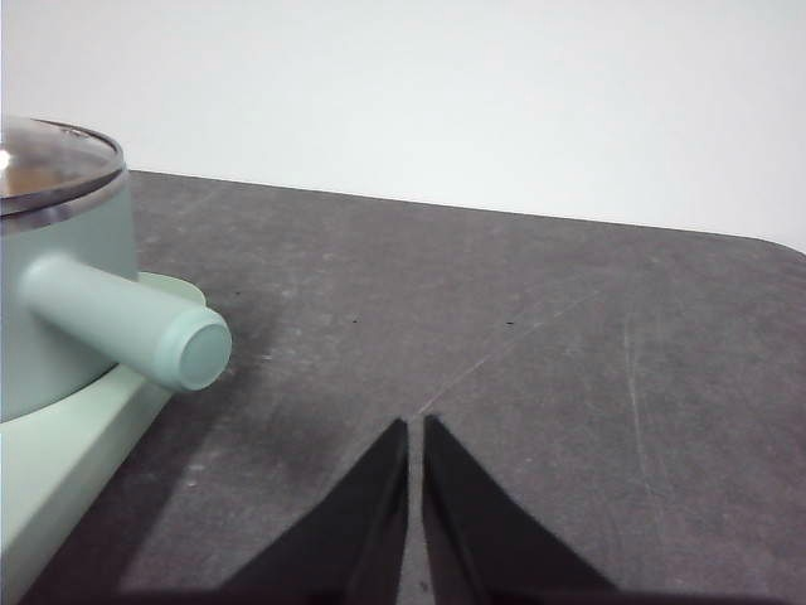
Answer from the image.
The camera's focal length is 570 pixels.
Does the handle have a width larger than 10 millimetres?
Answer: yes
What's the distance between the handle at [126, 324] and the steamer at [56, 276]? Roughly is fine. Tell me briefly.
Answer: Roughly 48 millimetres in a straight line.
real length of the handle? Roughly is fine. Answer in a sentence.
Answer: My estimate is 87 millimetres.
